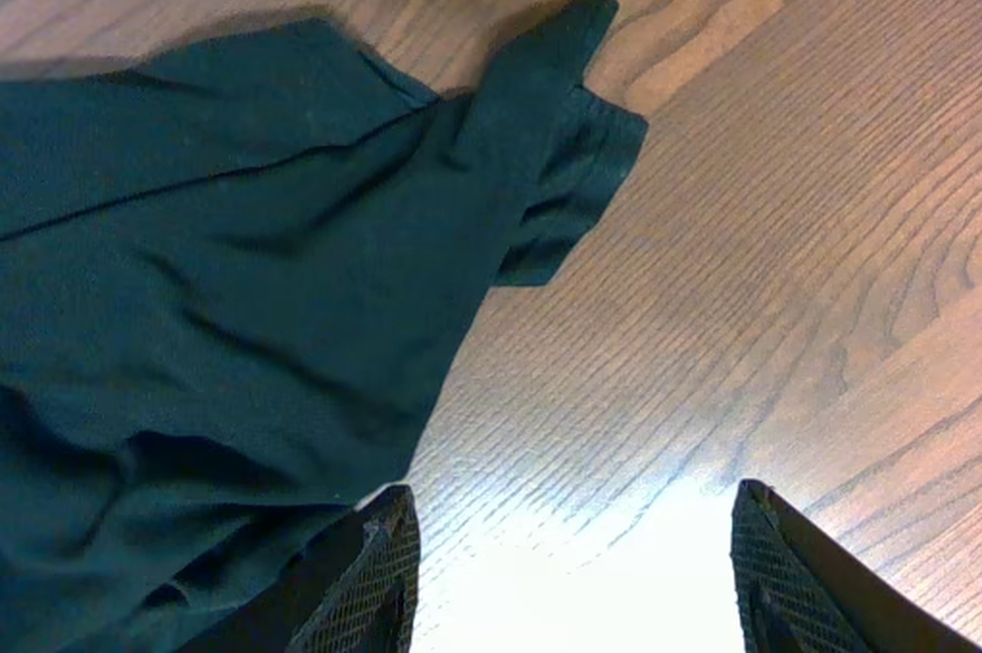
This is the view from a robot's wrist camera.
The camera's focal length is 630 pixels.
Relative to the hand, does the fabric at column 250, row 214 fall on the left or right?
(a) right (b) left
b
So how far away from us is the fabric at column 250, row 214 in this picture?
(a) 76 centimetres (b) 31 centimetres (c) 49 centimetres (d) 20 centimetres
b
